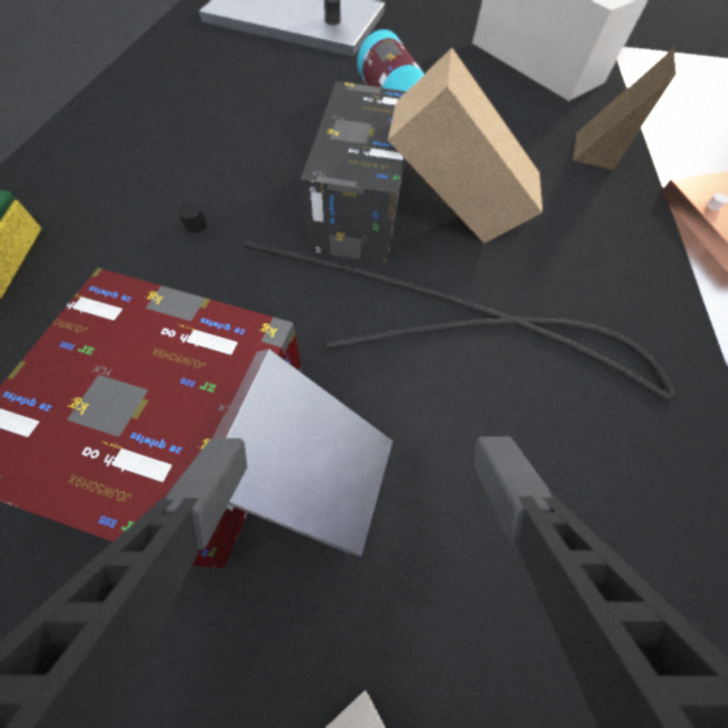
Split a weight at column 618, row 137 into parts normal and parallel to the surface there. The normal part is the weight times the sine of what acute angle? 0°
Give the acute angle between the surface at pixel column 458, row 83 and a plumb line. 50°
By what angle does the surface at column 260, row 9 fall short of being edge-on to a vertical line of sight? 90°
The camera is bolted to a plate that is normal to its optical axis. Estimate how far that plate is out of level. 28°
